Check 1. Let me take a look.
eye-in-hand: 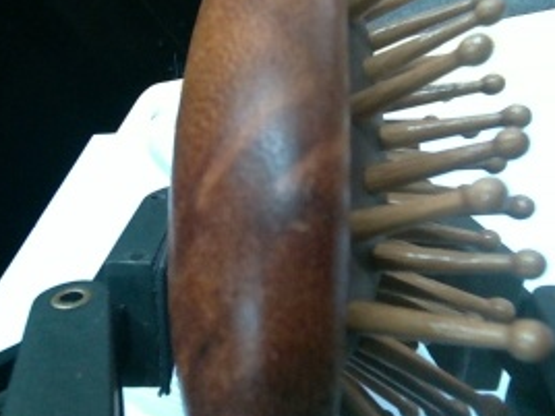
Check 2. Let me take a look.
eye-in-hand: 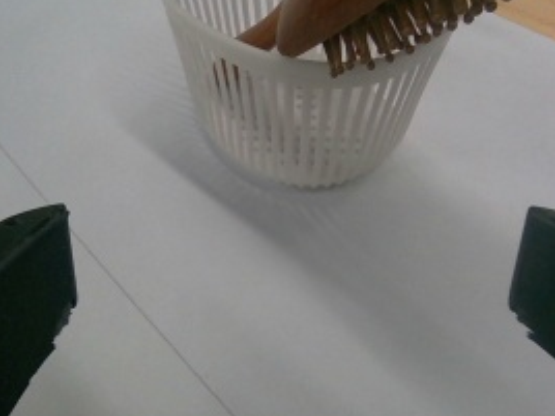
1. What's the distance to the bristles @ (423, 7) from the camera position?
124 millimeters
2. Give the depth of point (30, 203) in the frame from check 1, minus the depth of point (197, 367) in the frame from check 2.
946 millimeters
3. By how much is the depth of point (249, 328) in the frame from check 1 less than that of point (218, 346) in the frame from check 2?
152 millimeters
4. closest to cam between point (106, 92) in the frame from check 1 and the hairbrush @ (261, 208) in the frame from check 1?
the hairbrush @ (261, 208) in the frame from check 1
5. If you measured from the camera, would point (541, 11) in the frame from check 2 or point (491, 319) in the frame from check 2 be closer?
point (491, 319) in the frame from check 2
